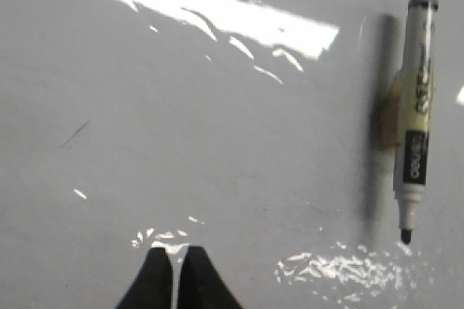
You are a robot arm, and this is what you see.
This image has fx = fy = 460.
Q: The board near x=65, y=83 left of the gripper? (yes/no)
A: Yes
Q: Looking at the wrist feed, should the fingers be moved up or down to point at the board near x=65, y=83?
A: Up
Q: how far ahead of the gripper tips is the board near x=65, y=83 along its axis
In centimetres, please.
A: 10.7 cm
